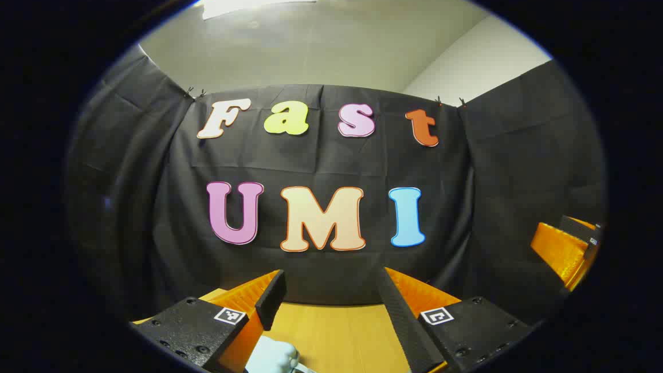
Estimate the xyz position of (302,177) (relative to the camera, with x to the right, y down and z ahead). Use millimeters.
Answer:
(-119, -43, 751)

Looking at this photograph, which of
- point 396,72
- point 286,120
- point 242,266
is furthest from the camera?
point 396,72

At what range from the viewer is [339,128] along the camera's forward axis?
0.83 m

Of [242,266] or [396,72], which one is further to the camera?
[396,72]

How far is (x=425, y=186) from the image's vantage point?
29.75 inches

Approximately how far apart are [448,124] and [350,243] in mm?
932

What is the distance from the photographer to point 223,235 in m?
0.68

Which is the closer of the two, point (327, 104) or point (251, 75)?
point (327, 104)

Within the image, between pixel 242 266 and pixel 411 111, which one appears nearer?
pixel 242 266

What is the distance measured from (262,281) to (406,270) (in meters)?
0.75

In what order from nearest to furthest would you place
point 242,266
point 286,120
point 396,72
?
point 242,266
point 286,120
point 396,72

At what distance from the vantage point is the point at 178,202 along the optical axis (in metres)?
0.70

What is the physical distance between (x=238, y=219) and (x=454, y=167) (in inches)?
41.82

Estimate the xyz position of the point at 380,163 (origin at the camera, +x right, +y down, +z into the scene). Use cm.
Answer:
(21.6, -11.9, 78.0)

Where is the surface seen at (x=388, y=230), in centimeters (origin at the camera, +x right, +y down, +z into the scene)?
(23.0, 20.2, 69.7)

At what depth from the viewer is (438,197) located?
0.75 metres

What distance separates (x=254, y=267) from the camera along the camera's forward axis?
0.66 metres

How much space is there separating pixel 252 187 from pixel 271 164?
0.14 meters

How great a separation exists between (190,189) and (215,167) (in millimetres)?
191

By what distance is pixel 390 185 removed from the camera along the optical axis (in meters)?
0.75

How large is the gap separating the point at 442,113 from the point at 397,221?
2.630ft

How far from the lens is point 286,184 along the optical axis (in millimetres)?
739

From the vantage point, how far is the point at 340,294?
654 millimetres
